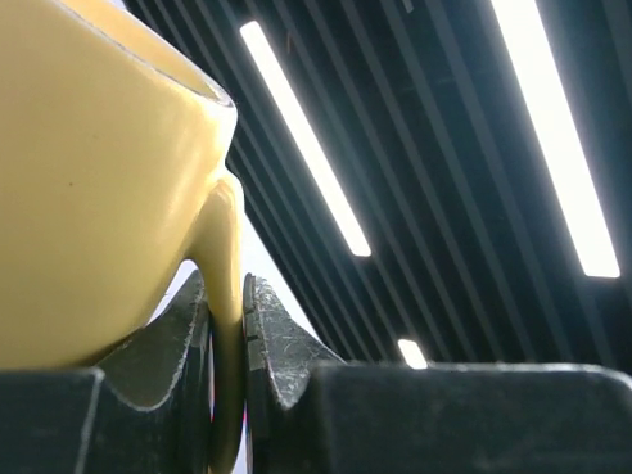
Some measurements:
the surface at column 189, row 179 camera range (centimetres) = 9.2
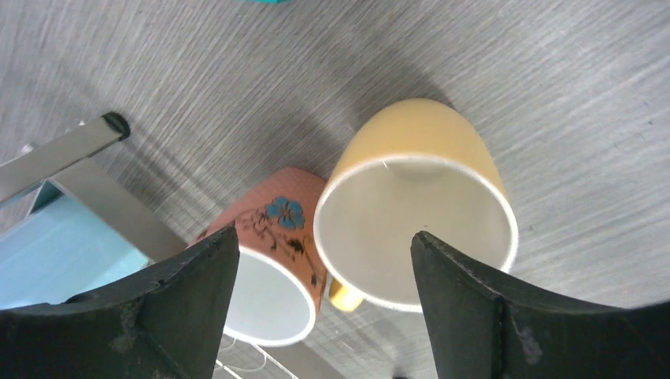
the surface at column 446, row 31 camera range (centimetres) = 18.6
